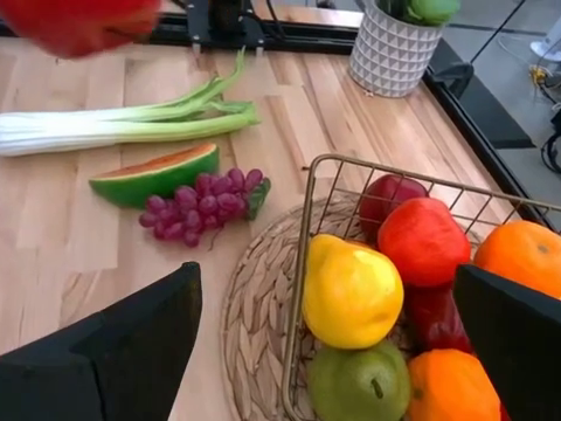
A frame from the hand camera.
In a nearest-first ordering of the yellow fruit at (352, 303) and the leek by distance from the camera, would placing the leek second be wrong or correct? Correct
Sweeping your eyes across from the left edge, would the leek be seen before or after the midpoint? Before
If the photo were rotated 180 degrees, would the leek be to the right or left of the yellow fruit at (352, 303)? Right
